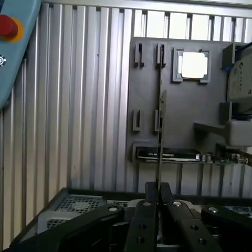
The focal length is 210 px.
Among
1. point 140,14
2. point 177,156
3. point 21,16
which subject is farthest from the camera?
point 140,14

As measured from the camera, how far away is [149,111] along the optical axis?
358 mm

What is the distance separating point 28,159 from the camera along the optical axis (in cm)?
37.4

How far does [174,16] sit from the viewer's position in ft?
1.165

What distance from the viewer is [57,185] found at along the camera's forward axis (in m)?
0.375

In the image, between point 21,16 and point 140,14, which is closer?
point 21,16

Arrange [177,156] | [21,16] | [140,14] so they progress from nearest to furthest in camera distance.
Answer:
[177,156]
[21,16]
[140,14]

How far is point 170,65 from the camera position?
35.3 centimetres

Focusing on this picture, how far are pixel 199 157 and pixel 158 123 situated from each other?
8.7 centimetres

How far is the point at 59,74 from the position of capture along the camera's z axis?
36.6 centimetres

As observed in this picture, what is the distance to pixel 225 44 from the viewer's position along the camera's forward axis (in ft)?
1.147

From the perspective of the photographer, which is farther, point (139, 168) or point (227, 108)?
point (139, 168)

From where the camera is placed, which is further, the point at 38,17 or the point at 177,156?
the point at 38,17

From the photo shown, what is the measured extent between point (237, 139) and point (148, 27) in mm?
245

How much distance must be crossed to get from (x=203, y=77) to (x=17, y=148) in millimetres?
346

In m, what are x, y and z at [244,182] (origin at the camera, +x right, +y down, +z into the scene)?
(0.220, 0.105, 0.365)

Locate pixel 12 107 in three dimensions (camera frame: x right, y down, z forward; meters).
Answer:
(-0.197, -0.031, 0.371)

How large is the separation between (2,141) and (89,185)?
0.564 feet

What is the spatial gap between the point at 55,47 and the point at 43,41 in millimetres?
22

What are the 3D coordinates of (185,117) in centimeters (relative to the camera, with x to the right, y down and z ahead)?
(10.6, -1.4, 35.8)

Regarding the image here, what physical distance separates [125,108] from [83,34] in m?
0.147

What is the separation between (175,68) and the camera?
1.130 ft

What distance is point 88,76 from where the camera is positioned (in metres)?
0.364
